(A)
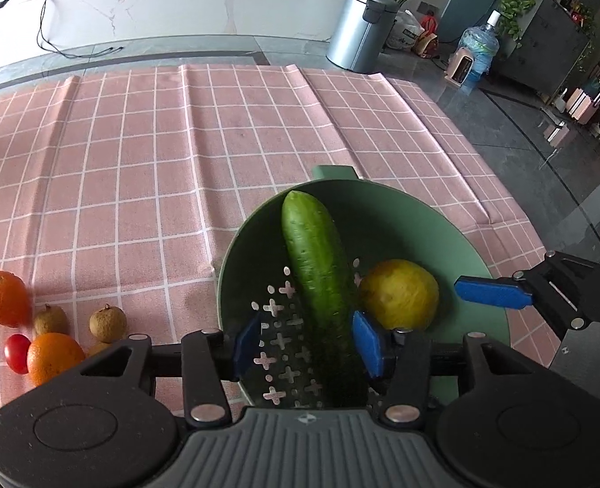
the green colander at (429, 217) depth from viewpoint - 0.24 m
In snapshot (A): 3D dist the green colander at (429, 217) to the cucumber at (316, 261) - 0.11 m
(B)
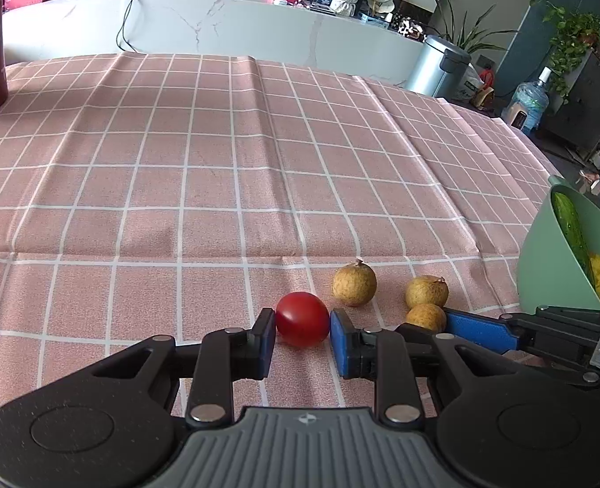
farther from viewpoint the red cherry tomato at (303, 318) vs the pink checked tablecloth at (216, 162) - the pink checked tablecloth
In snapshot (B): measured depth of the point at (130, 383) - 0.07 m
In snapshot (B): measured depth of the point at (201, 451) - 0.05 m
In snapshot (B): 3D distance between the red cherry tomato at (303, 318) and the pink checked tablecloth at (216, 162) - 0.16 m
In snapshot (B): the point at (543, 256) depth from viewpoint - 0.19 m
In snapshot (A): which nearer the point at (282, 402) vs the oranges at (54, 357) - the oranges at (54, 357)
